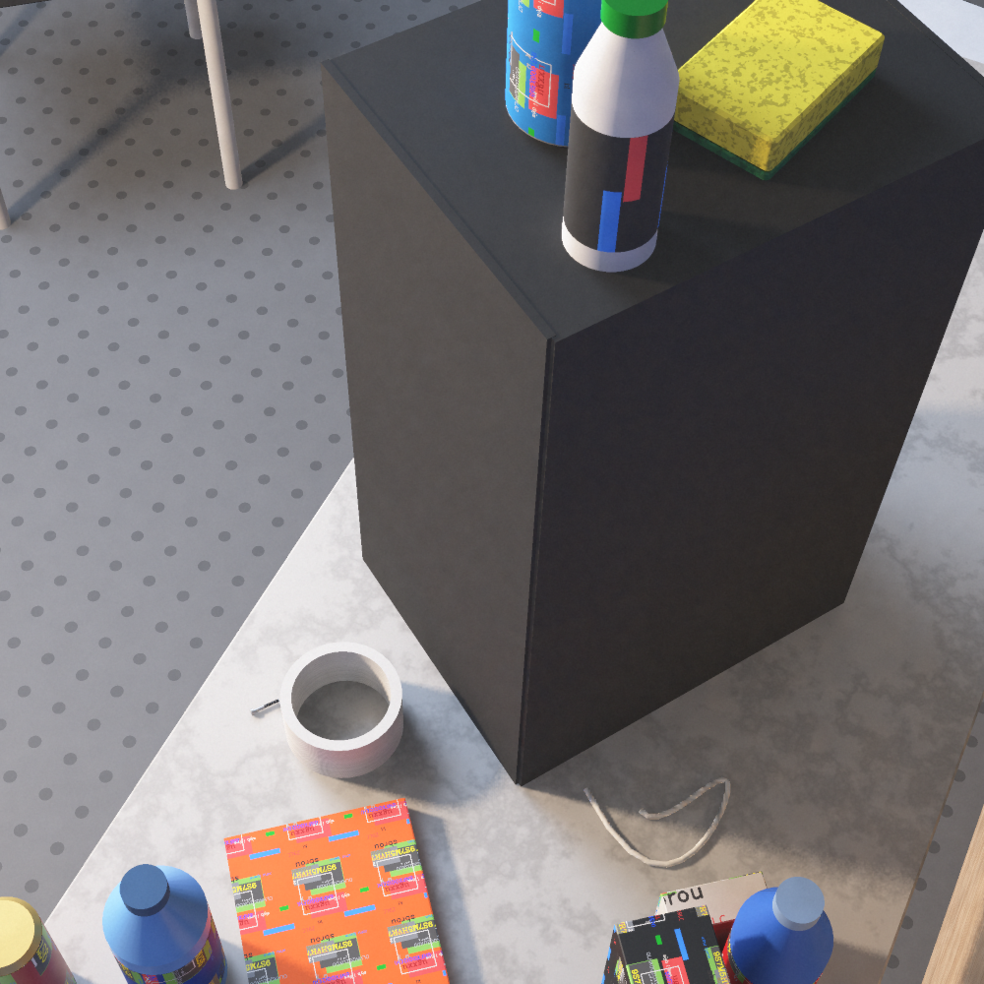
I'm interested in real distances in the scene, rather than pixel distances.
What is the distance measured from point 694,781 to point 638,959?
0.281 m

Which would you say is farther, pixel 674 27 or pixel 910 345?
pixel 910 345

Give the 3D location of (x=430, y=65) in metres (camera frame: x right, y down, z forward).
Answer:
(-0.035, -0.245, 0.964)

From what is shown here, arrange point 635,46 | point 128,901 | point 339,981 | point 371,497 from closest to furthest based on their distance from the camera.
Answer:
point 635,46 < point 128,901 < point 339,981 < point 371,497

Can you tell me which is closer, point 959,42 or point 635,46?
point 635,46

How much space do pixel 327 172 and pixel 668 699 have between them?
5.542 feet

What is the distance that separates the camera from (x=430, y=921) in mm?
1210

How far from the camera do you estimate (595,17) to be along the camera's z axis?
0.849 m

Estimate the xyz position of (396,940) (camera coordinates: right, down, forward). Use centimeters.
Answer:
(-6.9, 32.1, 120.2)

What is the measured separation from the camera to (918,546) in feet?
4.663

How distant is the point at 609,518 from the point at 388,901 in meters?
0.368

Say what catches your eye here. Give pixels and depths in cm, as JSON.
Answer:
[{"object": "bottle", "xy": [780, 936], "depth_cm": 104.8}]

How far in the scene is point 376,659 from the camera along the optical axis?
1296mm

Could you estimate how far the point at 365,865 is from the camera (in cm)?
123.3

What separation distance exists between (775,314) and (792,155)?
0.294ft

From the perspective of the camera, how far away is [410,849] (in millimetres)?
1241

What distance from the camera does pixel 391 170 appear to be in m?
0.939

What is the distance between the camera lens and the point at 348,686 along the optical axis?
133.6 cm
